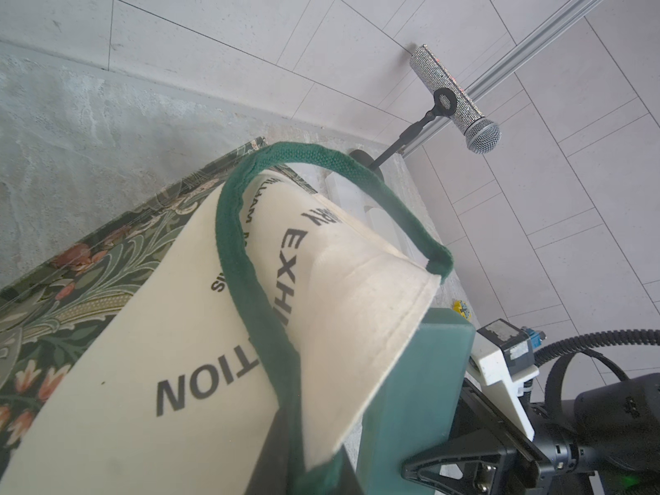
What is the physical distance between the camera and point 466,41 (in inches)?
23.98

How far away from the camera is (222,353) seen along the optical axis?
0.348 ft

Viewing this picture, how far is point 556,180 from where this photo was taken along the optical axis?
70.1cm

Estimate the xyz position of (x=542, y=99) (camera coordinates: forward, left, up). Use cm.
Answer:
(70.4, -48.5, 31.9)

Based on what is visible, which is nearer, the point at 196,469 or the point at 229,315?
the point at 196,469

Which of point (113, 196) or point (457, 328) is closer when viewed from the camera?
point (457, 328)

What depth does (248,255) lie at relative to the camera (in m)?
0.126

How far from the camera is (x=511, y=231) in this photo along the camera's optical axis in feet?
2.507

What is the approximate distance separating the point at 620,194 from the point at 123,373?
2.889 ft

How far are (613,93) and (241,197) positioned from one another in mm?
834

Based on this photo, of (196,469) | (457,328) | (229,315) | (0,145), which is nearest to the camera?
(196,469)

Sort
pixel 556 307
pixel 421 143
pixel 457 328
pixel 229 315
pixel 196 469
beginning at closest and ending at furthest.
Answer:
pixel 196 469 → pixel 229 315 → pixel 457 328 → pixel 556 307 → pixel 421 143

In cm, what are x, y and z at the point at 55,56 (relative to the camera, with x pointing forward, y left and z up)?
(31.0, 33.1, 21.6)

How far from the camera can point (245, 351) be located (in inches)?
4.16

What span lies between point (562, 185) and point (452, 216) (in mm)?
239

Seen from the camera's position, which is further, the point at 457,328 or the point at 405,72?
the point at 405,72

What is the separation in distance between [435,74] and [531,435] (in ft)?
1.732

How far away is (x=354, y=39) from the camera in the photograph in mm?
488

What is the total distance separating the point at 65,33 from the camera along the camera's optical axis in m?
0.303

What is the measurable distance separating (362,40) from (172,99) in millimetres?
331

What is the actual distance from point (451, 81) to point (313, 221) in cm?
52.3

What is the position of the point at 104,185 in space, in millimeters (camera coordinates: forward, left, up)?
(277, 243, 62)

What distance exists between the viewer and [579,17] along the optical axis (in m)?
0.652
